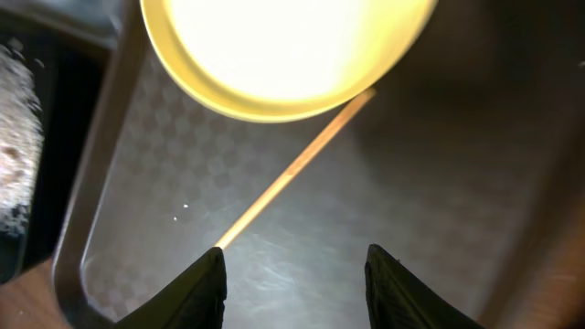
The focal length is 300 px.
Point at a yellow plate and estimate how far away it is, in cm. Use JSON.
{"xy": [272, 59], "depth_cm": 20.0}
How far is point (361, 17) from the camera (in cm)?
18.6
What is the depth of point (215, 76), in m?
0.208
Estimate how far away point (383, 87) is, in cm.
18.8
